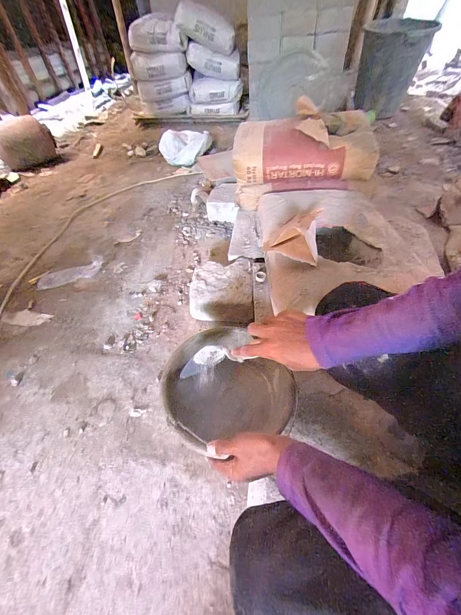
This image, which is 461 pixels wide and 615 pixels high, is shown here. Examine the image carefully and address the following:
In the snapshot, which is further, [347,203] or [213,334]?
[347,203]

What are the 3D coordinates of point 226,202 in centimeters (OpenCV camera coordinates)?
(-1.9, -44.8, 108.7)

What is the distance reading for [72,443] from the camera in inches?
23.48

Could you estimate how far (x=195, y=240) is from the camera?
107.8 centimetres

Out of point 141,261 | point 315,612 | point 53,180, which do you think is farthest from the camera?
point 53,180

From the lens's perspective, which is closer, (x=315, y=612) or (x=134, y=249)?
(x=315, y=612)

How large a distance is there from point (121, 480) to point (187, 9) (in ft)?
8.49

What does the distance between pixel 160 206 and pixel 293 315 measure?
43.71 inches

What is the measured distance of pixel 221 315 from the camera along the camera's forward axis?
77.9 cm

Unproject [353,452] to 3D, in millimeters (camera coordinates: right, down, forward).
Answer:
(268, 317, 556)

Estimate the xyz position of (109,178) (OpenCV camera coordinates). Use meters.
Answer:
(-0.708, -0.750, 1.485)

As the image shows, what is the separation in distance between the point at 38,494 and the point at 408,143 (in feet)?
7.29

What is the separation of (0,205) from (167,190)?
3.019ft

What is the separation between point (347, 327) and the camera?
1.150ft

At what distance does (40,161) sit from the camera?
1689mm

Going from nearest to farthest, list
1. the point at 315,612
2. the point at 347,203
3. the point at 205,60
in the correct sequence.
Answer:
the point at 315,612, the point at 347,203, the point at 205,60

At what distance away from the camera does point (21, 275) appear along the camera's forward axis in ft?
3.31

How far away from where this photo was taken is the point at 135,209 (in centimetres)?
126.1

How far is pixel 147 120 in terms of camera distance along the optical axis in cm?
197.9

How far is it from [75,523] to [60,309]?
614mm

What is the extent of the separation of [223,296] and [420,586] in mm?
617

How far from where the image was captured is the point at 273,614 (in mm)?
266
